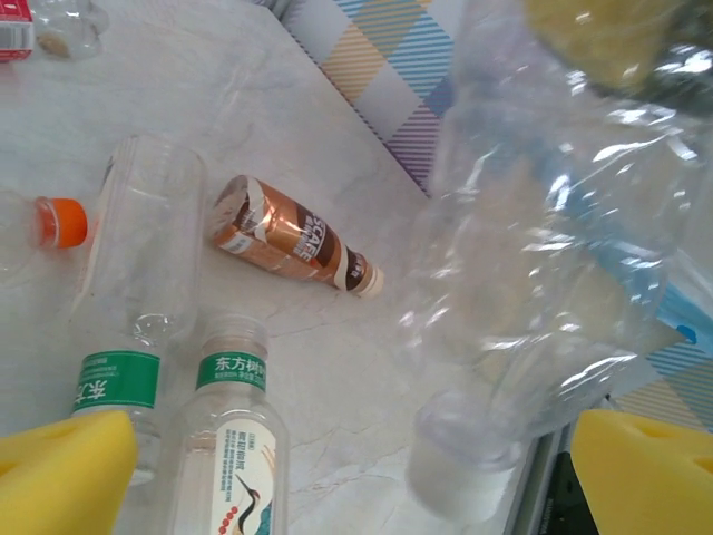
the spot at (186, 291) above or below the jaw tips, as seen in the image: above
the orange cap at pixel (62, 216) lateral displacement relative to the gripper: left: 6.5 inches
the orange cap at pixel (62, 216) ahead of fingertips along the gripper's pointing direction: 6.7 inches
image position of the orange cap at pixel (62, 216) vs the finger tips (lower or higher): higher
